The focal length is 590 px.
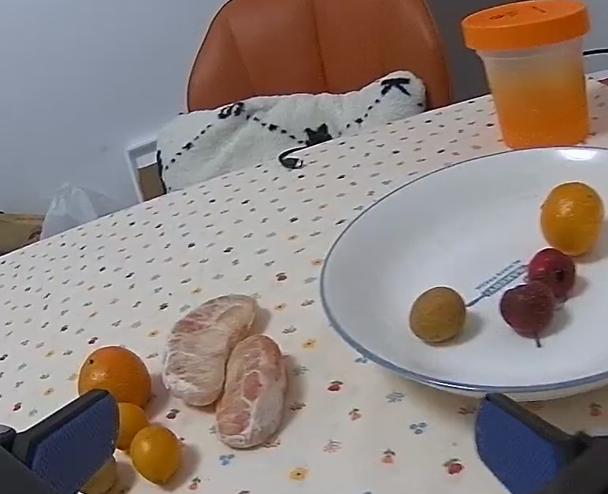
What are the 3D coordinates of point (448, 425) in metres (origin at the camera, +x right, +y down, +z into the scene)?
(0.062, 0.076, 0.239)

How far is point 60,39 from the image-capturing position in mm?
1672

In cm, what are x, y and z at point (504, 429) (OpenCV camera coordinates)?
(4.2, 3.8, 11.3)

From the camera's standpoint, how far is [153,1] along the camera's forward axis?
164.8 centimetres

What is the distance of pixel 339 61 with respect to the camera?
3.292 ft

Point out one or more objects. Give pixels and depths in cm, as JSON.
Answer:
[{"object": "white plate", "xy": [435, 216], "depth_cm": 35.3}, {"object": "brown longan", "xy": [437, 314], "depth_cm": 27.0}, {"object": "orange-lidded jar", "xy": [534, 82], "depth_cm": 41.1}]

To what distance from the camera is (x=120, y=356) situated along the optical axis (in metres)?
0.307

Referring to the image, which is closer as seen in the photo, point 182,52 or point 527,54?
point 527,54

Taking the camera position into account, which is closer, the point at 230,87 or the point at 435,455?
the point at 435,455

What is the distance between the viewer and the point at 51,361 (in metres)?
0.392

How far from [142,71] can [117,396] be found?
163.2 centimetres

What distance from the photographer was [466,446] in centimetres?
22.6

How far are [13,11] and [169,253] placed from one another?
5.193 ft

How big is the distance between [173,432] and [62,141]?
175.5cm

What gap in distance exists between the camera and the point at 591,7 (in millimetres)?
1326

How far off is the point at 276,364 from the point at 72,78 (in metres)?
1.726

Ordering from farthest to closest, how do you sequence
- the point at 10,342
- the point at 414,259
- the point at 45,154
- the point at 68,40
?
the point at 45,154 > the point at 68,40 > the point at 10,342 > the point at 414,259

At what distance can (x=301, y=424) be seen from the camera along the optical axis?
0.882 feet
